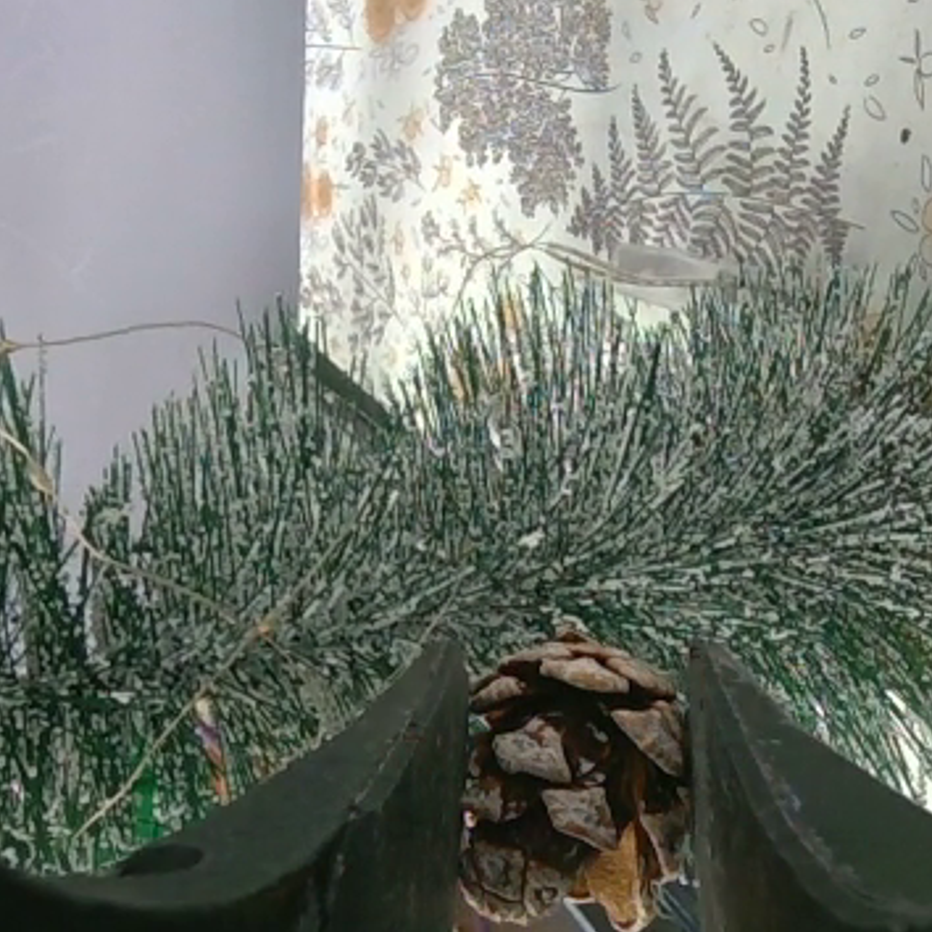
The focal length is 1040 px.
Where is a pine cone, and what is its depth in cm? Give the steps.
Position in the image: (577, 799)
Endpoints: (569, 899), (590, 640)
Apparent size = sqrt((590 - 569)^2 + (899 - 640)^2) = 260 px
Actual size ≈ 3.4 cm
Depth = focal length * actual size / apparent size = 1040 * 3.4 / 260 = 13.6 cm
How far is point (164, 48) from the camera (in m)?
0.693
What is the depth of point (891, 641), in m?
0.228
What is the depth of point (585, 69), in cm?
41.9
